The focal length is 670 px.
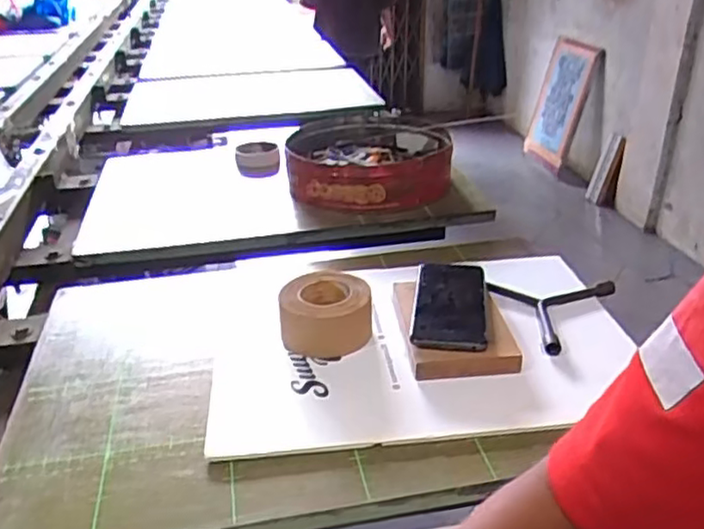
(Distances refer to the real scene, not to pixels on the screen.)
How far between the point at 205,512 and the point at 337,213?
0.53 meters

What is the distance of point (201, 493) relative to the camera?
0.51 metres

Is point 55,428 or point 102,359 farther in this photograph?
point 102,359

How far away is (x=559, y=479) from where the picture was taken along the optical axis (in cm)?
33.3

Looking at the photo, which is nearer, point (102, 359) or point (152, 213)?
point (102, 359)

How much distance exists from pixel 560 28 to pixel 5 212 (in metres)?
2.36

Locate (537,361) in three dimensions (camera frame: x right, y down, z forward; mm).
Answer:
(178, 93, 638)

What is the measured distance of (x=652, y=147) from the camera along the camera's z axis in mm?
2629

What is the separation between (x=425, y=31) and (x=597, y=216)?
3.475 ft

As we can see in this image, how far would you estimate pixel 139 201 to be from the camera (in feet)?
4.57

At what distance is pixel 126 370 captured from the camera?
0.65 meters

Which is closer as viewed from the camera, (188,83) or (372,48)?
(188,83)

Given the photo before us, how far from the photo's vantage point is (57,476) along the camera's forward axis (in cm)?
53.4

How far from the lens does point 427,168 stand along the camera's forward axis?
95.8 cm

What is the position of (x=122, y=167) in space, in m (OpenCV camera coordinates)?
(-0.437, -0.184, 1.266)

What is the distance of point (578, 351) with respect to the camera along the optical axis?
64.8cm

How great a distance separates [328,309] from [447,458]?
0.594ft

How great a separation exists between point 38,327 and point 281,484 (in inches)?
15.32

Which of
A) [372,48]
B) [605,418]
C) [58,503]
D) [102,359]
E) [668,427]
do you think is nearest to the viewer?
[668,427]

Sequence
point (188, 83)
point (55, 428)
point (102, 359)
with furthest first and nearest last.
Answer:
point (188, 83), point (102, 359), point (55, 428)

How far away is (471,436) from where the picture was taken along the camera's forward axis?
555 millimetres

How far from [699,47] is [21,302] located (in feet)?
6.95

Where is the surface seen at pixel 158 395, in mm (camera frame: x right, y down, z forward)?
(-181, 123, 622)
